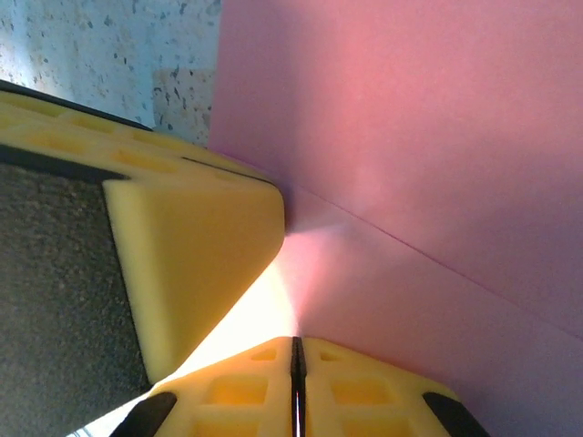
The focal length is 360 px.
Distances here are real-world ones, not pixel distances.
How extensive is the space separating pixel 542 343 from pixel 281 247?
2.04 inches

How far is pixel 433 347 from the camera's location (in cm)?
7.2

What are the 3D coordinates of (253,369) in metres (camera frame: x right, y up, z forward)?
(-0.008, -0.030, 0.072)

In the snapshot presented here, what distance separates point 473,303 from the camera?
65 mm

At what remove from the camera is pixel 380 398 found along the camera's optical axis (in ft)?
0.221

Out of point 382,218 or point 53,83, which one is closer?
point 382,218

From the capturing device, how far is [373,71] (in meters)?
0.062

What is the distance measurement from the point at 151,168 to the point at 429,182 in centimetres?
4.7

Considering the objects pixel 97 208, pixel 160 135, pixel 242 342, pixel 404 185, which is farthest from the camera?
pixel 242 342

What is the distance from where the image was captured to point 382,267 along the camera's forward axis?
73 mm

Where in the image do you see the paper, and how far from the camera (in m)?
(410, 137), 0.062 m

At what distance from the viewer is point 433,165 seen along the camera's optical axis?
0.062 meters

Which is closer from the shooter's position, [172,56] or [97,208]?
[97,208]

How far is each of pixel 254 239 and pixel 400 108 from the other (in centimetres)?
3.5

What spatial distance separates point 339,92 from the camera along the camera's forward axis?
0.219 feet

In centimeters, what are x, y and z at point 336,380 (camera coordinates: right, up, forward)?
(0.9, -3.1, 6.9)

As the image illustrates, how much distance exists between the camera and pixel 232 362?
7.4cm
